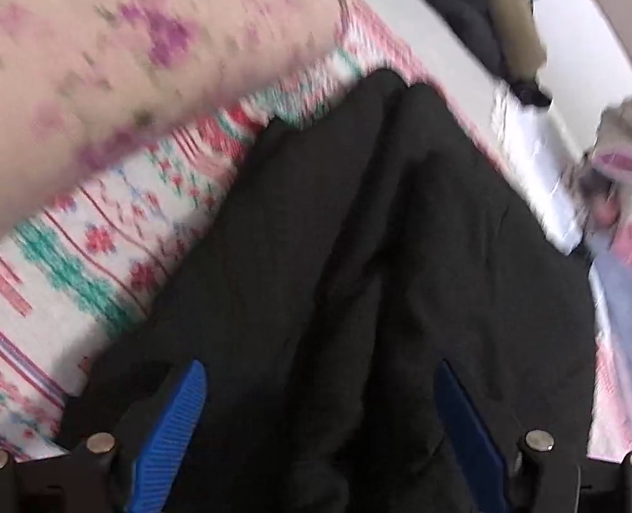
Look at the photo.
the point at <187, 172> observed depth: 0.201 m
the point at <187, 172> ↔ the point at <288, 108> distance: 0.096 m
depth diff the point at <211, 2> - the point at <114, 124>: 0.028 m
the point at <288, 108> depth estimate: 0.259 m
